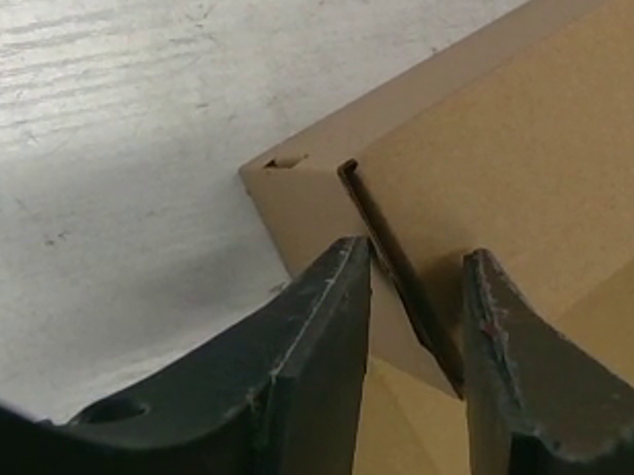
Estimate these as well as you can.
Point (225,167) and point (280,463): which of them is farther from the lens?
Point (225,167).

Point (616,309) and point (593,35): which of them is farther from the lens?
Point (616,309).

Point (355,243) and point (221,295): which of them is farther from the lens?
Point (221,295).

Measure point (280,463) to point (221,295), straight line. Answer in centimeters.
15.4cm.

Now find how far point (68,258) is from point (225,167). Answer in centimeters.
4.5cm.

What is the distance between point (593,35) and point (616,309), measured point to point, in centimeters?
14.1cm.

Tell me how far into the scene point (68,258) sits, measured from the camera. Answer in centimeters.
21.7cm.

